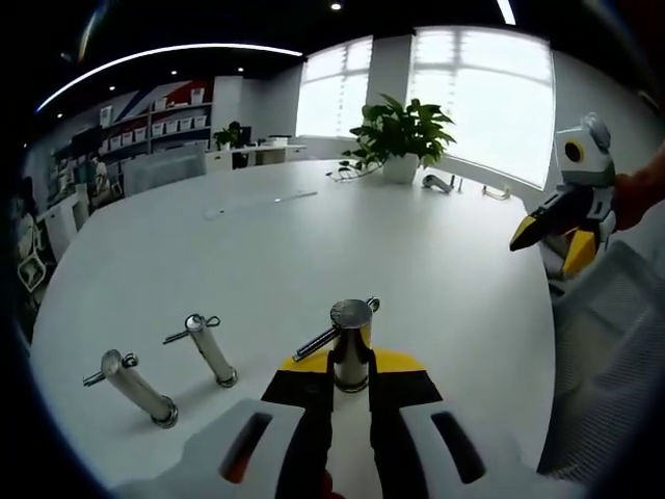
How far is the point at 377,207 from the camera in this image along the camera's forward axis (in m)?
0.502

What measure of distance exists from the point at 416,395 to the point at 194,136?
5340 mm

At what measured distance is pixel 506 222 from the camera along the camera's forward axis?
0.584m

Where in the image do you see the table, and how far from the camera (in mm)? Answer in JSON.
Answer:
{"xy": [313, 239], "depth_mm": 328}

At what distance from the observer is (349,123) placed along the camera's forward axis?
2913 millimetres

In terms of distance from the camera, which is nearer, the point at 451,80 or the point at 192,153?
the point at 192,153

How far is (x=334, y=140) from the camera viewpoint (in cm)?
315.9

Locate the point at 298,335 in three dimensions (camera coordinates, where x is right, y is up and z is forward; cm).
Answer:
(-4.2, -6.9, 17.3)

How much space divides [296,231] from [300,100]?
4341 mm

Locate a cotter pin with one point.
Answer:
(320, 339)

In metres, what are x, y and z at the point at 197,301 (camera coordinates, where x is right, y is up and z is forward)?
(-0.155, -0.050, 0.184)

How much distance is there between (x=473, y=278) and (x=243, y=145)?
3.719 metres

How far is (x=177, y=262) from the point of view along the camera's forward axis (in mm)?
235

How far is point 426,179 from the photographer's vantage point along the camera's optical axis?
84.9 centimetres

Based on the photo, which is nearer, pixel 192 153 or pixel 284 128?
pixel 192 153

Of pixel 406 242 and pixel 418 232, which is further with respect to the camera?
pixel 418 232

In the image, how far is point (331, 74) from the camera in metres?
2.788

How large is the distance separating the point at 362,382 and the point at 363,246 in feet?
0.726

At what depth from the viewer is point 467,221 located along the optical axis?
0.506 m
